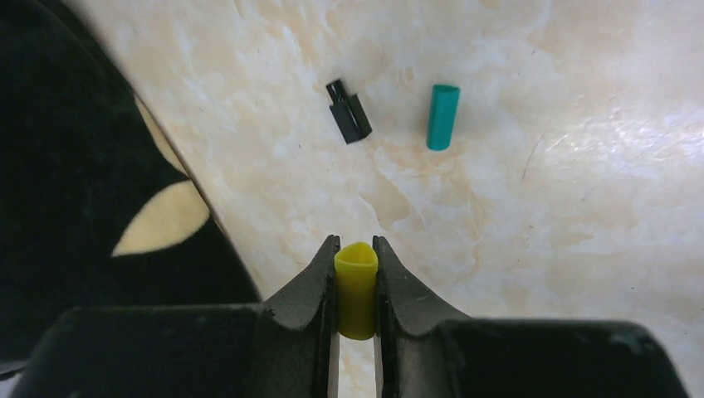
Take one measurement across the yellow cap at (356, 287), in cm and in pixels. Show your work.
True size ≈ 3.0 cm
Endpoints: (356, 243), (356, 339)
Size in the image = 339 - 243 = 96 px
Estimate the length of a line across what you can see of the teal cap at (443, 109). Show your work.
True size ≈ 3.1 cm
Endpoints: (437, 150), (447, 85)
Size in the image = sqrt((447 - 437)^2 + (150 - 85)^2) = 66 px
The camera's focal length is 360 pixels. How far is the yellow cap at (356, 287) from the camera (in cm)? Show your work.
Distance from the camera = focal length * true size / size in the image = 360 * 3.0 / 96 = 11.2 cm
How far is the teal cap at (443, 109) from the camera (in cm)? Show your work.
Distance from the camera = focal length * true size / size in the image = 360 * 3.1 / 66 = 16.9 cm
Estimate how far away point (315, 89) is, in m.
0.200
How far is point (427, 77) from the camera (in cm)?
17.1
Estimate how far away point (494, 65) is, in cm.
15.6
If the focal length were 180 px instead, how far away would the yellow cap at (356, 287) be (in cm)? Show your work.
Distance from the camera = focal length * true size / size in the image = 180 * 3.0 / 96 = 5.6 cm
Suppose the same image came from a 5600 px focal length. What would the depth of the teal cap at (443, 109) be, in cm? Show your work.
Distance from the camera = focal length * true size / size in the image = 5600 * 3.1 / 66 = 263.0 cm
